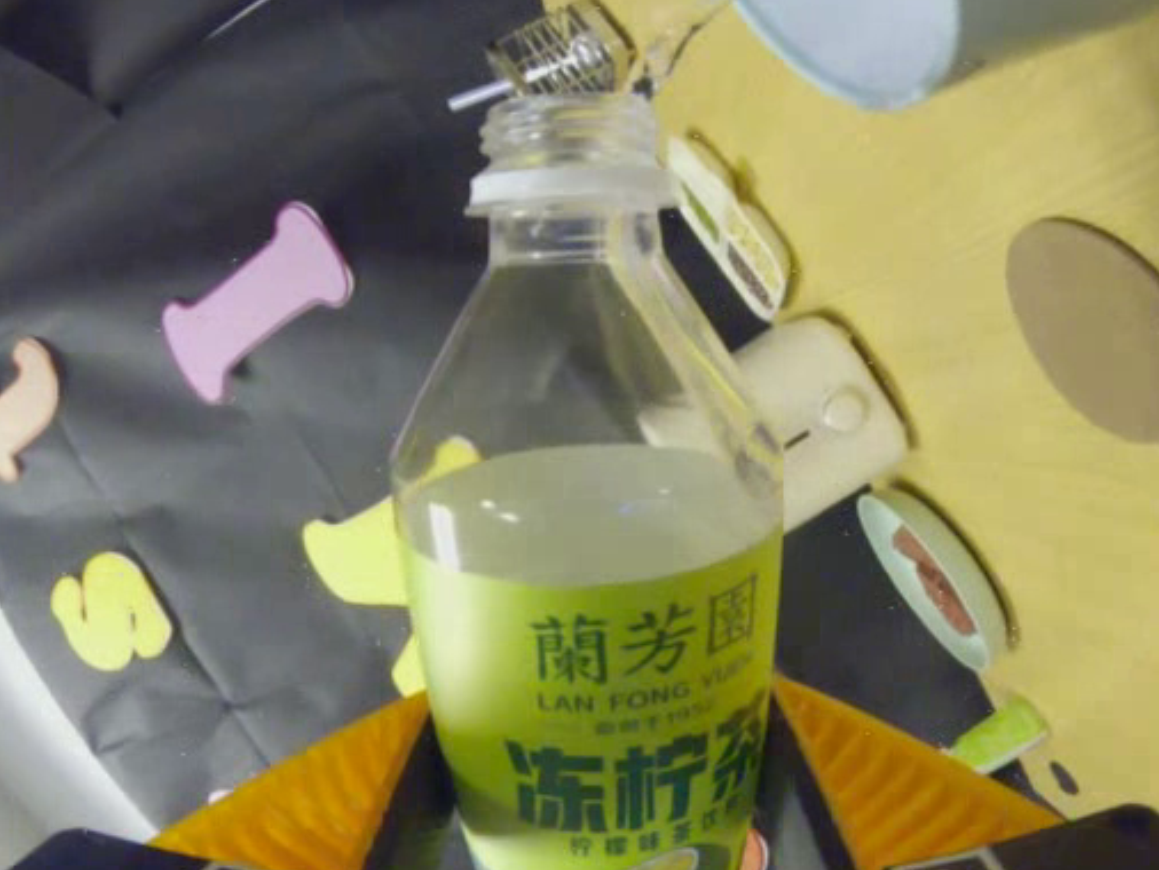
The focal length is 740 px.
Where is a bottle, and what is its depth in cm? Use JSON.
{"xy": [589, 447], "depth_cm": 10.2}
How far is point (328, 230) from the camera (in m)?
0.788
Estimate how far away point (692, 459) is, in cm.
10.5
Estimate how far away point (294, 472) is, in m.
0.824
